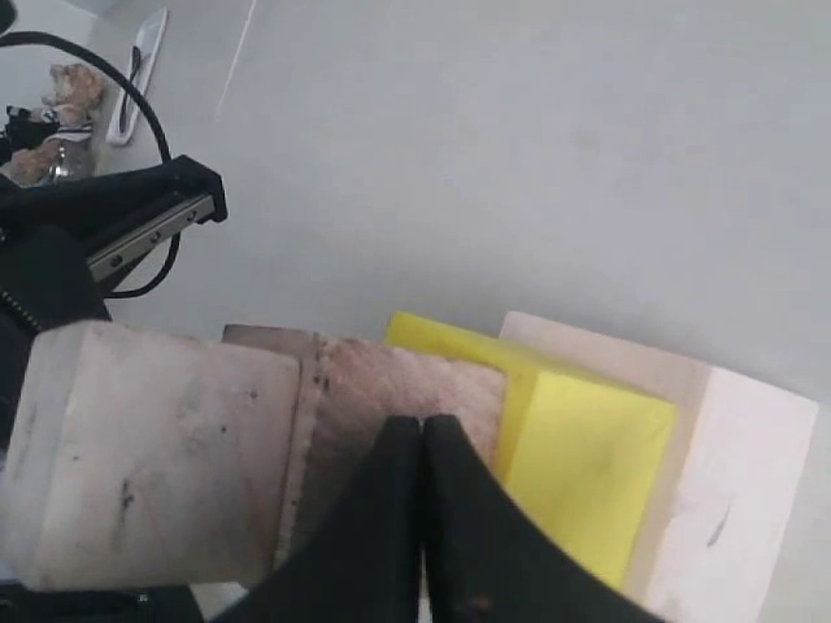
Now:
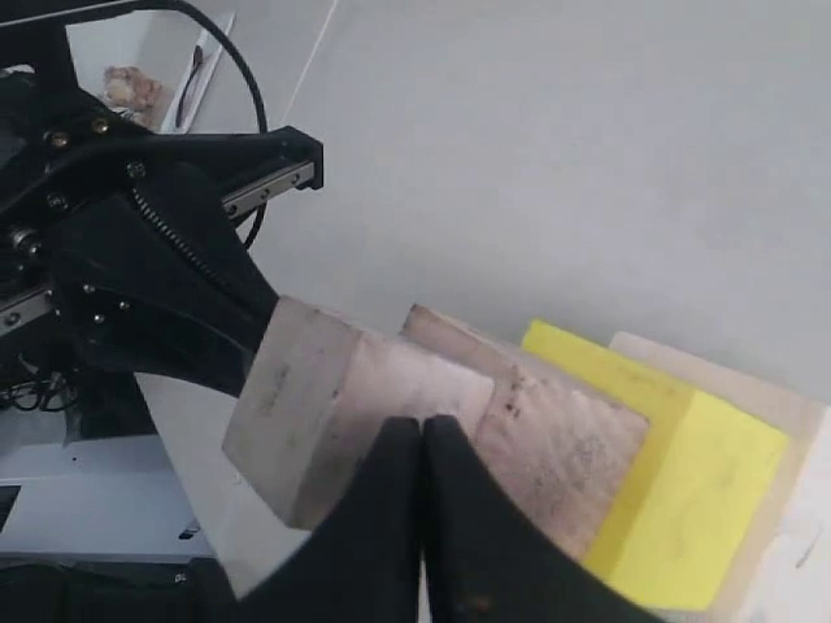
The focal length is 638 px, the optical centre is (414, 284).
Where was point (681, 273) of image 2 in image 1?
[596, 237]
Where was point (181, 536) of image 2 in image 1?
hidden
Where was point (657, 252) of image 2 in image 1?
[573, 217]
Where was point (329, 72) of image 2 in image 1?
[254, 64]
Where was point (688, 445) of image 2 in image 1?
[545, 434]
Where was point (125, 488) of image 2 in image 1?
hidden
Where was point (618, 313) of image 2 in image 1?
[540, 285]
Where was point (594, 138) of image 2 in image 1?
[505, 104]
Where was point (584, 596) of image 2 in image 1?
on the gripper
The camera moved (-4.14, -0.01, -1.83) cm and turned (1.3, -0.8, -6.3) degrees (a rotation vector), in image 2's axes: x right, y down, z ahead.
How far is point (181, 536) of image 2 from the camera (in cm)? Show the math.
In image 1: hidden, so can't triangulate
Depth by eye ≈ 125.7 cm
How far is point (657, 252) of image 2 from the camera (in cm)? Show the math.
In image 1: (573, 217)
Lens distortion: small
Corrected for the turn = (573, 217) rotated by (-1.3, 0.8, 6.3) degrees = (588, 250)
Disparity in x = 588 − 657 = -69 px
Pixels from centre = 588 − 414 = 174 px
Depth = (focal length × move right − pixels from centre × move ahead) ÷ disparity = (638 × (-4.14) − 174 × (-1.83)) ÷ (-69) = (-2641.32 − (-318.42)) ÷ (-69) = -2322.9 ÷ (-69) = 33.7 cm
